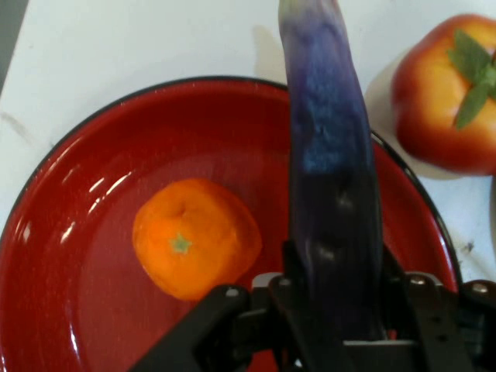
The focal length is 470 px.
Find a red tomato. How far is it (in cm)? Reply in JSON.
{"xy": [446, 93], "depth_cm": 21.0}
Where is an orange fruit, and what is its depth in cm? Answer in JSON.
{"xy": [194, 236], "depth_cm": 23.5}
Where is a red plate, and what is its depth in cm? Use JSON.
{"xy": [85, 263], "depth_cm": 28.7}
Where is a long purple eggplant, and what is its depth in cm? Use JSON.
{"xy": [328, 170], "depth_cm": 15.9}
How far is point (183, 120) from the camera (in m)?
0.27
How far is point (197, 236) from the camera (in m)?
0.23
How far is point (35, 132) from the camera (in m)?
0.31
